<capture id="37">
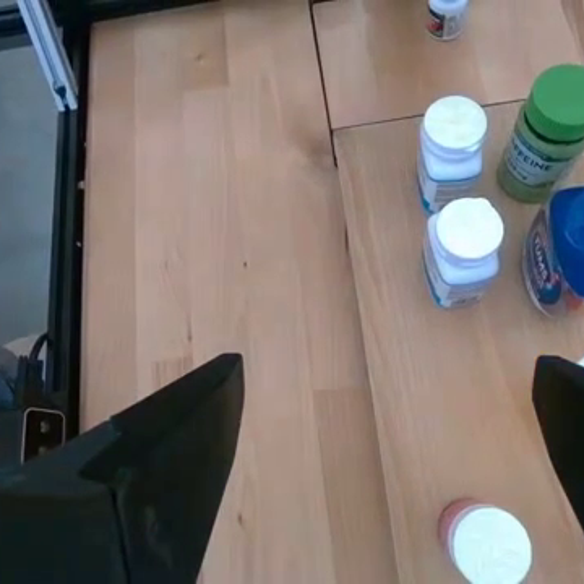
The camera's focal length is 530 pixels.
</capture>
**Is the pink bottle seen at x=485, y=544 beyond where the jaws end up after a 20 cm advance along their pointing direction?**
no

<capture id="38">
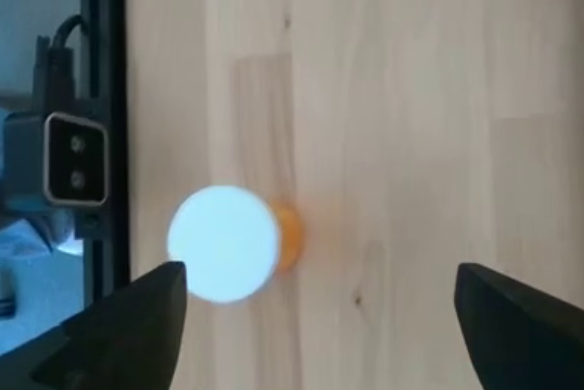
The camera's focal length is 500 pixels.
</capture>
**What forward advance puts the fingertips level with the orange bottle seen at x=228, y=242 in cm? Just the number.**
8.0

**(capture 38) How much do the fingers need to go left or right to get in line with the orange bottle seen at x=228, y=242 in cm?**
3.3 to the left

